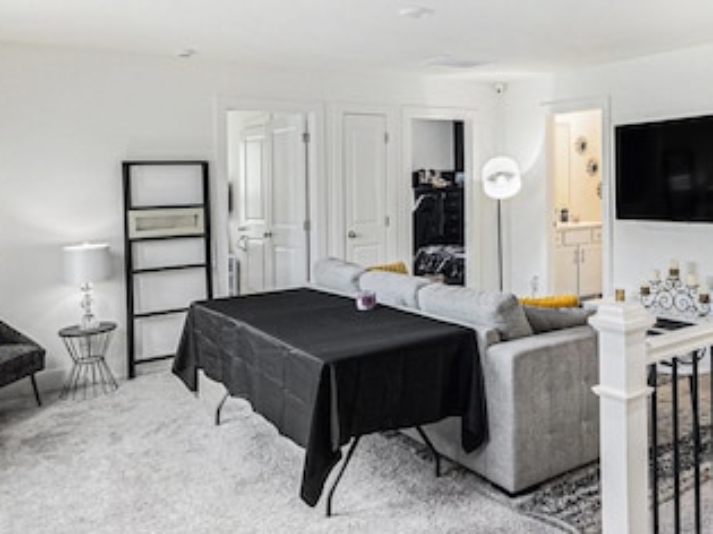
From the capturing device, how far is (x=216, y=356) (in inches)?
160

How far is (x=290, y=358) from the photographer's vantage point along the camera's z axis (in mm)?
3162

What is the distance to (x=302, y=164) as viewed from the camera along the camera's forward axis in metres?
6.15

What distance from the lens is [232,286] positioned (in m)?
6.04

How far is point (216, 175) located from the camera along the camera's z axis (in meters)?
5.70

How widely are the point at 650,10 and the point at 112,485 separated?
3.69 m

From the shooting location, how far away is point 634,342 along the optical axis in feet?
5.66

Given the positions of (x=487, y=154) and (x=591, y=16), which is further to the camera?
(x=487, y=154)

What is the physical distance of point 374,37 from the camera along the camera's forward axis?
15.0 feet

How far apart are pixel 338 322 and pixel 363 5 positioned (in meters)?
1.70

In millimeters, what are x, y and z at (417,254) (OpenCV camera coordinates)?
(661, -142, 7367)

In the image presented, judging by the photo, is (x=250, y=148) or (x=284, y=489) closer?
(x=284, y=489)

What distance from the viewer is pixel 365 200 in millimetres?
6373

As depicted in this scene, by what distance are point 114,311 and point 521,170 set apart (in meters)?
3.78

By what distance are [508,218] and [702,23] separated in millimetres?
3213

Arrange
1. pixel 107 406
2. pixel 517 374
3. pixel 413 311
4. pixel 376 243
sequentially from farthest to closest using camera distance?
pixel 376 243 > pixel 107 406 > pixel 413 311 > pixel 517 374

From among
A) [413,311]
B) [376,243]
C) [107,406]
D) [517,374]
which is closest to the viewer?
[517,374]

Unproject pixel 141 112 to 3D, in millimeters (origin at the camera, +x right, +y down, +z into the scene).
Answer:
(-1580, -1178, 5446)

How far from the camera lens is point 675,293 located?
198 inches

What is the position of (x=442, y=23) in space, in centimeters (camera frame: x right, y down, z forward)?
(53, -148, 413)

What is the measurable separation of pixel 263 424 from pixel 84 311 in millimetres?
1914

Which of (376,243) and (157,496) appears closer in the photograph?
(157,496)

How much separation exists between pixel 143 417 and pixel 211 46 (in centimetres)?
247
